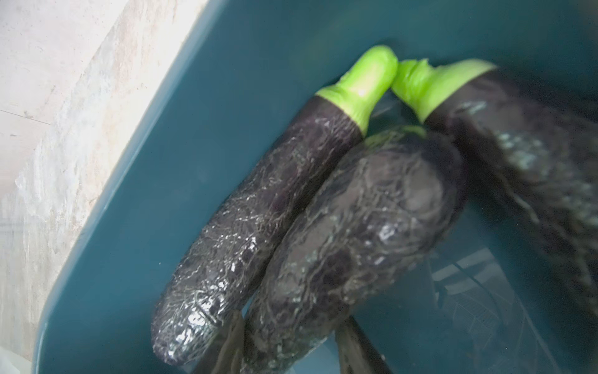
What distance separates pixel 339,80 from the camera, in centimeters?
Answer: 9.8
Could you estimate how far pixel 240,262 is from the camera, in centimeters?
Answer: 9.9
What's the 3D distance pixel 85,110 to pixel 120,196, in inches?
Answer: 11.6
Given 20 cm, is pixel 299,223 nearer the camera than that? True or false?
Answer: True
